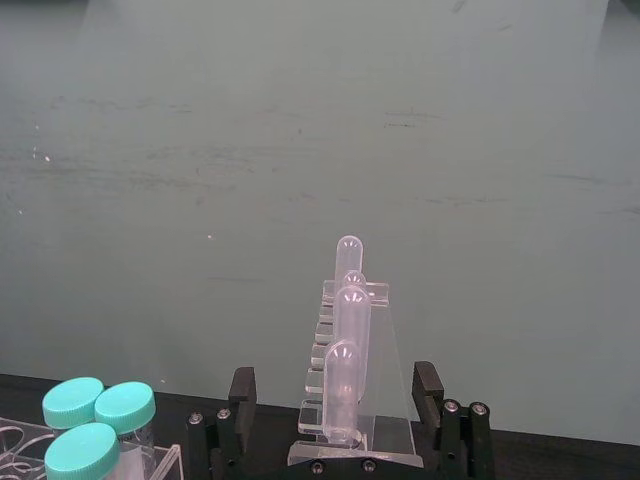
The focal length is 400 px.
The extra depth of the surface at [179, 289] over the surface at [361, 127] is 150 mm.
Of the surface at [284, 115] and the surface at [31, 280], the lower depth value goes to the surface at [284, 115].
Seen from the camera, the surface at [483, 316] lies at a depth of 739 mm.
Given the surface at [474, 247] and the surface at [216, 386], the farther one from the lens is the surface at [216, 386].
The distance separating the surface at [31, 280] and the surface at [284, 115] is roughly 651 mm.
